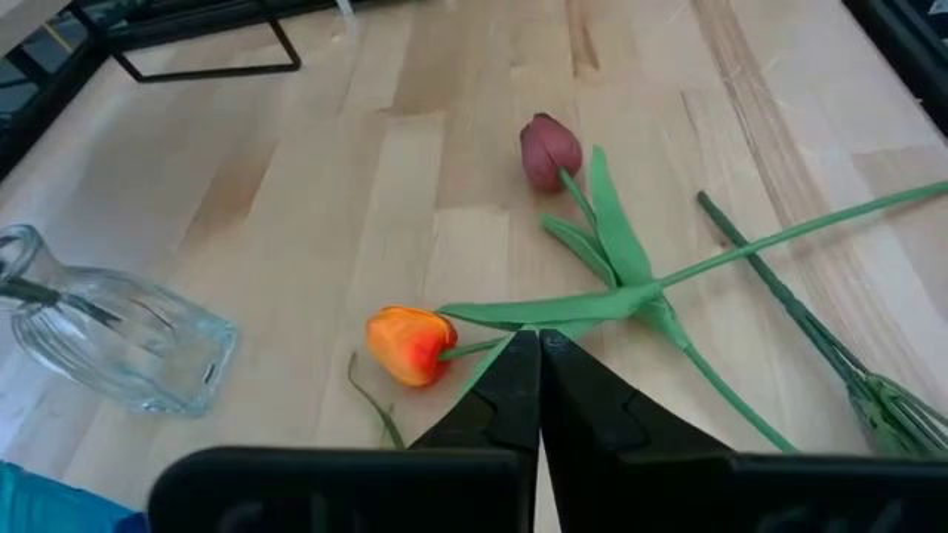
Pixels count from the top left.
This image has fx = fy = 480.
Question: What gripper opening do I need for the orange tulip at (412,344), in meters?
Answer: roughly 0.037 m

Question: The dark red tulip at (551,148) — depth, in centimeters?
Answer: roughly 26.6 cm

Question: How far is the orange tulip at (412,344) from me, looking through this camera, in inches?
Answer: roughly 8.5 in

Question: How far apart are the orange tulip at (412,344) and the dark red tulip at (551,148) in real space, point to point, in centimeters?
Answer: roughly 13.3 cm

